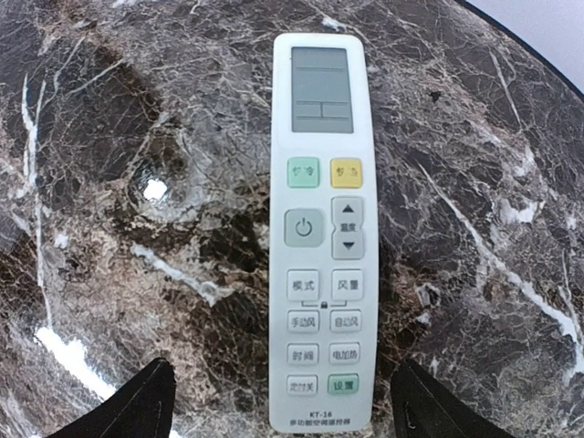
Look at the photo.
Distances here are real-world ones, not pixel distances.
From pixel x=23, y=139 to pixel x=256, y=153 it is five inches.
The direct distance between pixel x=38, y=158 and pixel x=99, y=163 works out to two inches.
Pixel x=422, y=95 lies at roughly five inches from the camera.
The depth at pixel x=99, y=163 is five inches.
